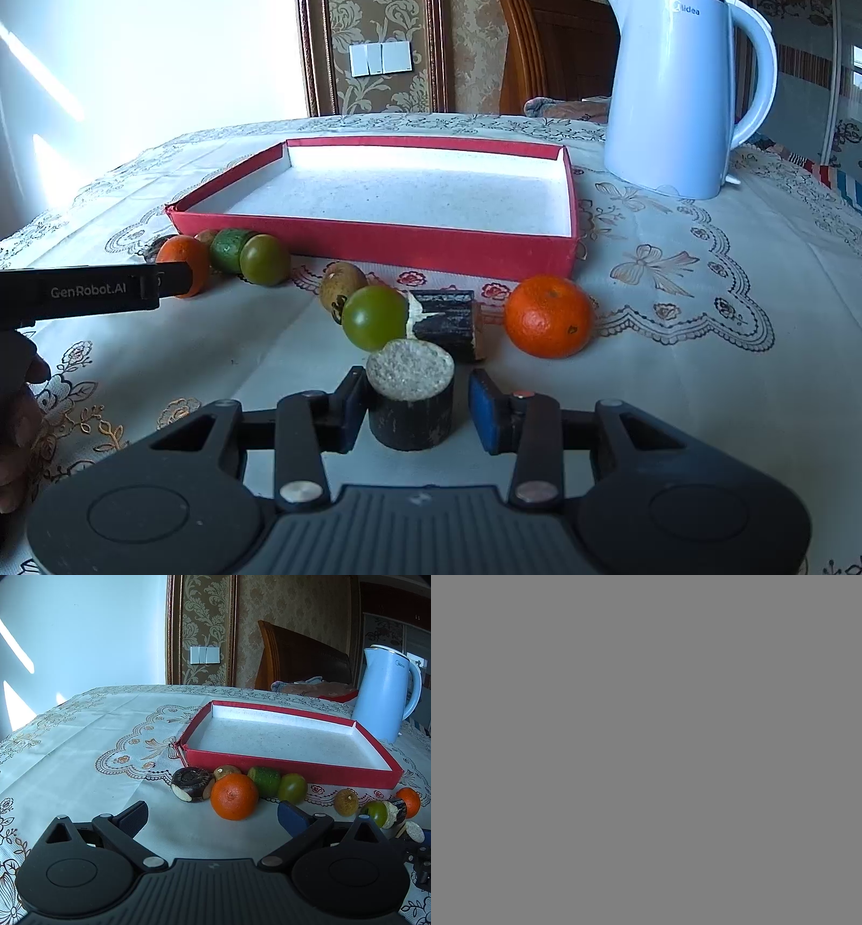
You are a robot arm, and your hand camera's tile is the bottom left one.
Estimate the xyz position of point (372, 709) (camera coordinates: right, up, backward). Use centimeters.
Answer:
(38.9, 11.1, -37.1)

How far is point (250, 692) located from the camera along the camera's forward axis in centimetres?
61.9

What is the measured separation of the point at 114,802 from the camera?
191mm

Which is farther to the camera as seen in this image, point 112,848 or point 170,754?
point 170,754

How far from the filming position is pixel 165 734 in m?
0.334

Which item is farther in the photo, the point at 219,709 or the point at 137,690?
the point at 137,690

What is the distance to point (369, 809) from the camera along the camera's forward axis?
15.5cm

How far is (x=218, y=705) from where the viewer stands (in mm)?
387

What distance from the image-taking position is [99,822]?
3.24 inches

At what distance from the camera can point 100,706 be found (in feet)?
1.534

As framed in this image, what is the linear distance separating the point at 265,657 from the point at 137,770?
120.6 cm

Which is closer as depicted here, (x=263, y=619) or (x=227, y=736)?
(x=227, y=736)

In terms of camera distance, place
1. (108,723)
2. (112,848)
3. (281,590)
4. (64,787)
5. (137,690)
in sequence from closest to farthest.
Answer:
1. (112,848)
2. (64,787)
3. (108,723)
4. (137,690)
5. (281,590)

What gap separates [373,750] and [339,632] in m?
2.448

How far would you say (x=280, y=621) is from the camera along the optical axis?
120.0cm

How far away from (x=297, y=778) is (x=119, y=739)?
27.6 centimetres

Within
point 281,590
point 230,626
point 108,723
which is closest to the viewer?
point 108,723

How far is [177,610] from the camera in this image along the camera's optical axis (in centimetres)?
75.0

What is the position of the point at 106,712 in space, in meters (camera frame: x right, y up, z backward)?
(-0.253, 0.100, -0.426)

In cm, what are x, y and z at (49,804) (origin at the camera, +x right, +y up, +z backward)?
(-19.0, -5.8, -17.1)

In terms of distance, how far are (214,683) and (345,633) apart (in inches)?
87.41

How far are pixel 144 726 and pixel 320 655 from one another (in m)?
1.848

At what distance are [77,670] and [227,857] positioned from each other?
0.942 metres
